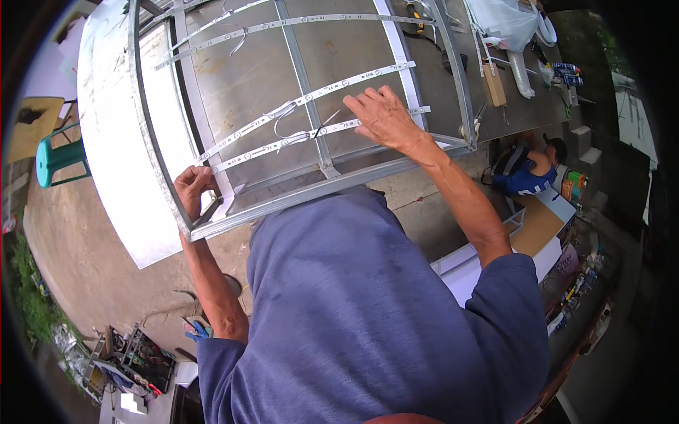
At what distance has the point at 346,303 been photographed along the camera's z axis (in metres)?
0.212

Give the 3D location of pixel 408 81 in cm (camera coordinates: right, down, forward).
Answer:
(16.1, -29.9, 38.5)

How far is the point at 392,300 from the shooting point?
0.673 ft

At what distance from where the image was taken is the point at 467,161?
1.438 m

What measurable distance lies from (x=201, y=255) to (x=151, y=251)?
1.230 feet

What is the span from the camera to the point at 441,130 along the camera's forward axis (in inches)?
20.38

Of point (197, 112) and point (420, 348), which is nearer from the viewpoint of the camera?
point (420, 348)

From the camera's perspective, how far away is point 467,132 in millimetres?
360

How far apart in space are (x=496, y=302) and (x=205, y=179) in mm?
511

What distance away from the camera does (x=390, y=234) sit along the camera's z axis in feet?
1.039

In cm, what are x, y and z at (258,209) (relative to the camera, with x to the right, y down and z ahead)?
(-12.4, -1.6, 34.3)

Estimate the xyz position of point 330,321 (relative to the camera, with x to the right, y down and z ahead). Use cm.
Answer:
(-0.4, 10.5, 20.5)

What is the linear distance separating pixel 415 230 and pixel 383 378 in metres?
1.621

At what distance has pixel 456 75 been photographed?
305 millimetres

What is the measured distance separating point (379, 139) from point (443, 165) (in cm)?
11.7

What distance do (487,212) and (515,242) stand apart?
7.346 ft

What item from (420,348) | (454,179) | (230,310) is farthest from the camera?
(230,310)

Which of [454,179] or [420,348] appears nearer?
[420,348]

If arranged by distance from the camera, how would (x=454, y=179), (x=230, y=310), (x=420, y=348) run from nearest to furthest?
(x=420, y=348) → (x=454, y=179) → (x=230, y=310)

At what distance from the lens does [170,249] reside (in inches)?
21.04

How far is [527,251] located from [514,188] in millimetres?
1143

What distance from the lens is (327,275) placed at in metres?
0.253
